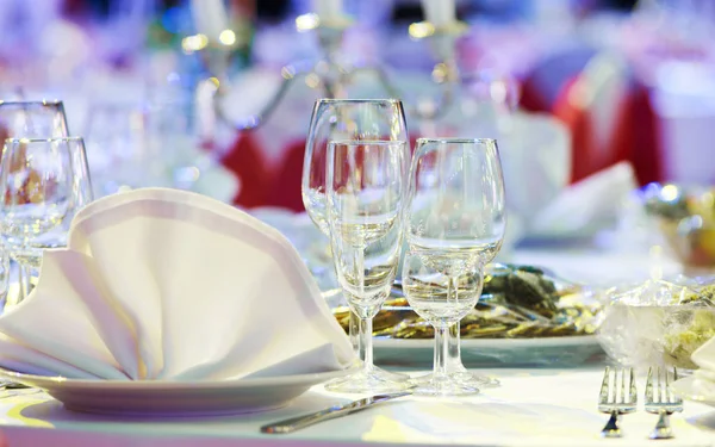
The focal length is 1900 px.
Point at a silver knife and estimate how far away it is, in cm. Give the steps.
Location: (328, 414)
Endpoints: (262, 432), (410, 392)
Size in pixels = √((410 - 262)² + (432 - 392)²) = 153 px
Real size ≈ 11.0 cm
Distance from the camera = focal length × real size / size in pixels = 1900 × 11.0 / 153 = 136.6 cm
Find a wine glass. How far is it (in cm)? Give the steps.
Location: (455, 217)
Endpoints: (455, 138), (465, 384)
Size in pixels = √((465 - 455)² + (384 - 138)²) = 246 px
Real size ≈ 19.0 cm
Distance from the camera = focal length × real size / size in pixels = 1900 × 19.0 / 246 = 146.7 cm
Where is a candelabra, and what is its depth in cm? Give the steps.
Location: (344, 73)
Endpoints: (199, 85), (454, 61)
Size in pixels = √((454 - 199)² + (85 - 61)²) = 256 px
Real size ≈ 34.7 cm
Distance from the camera = focal length × real size / size in pixels = 1900 × 34.7 / 256 = 257.5 cm
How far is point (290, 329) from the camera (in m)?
1.44
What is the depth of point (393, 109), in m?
1.55
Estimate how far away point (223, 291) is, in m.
1.45
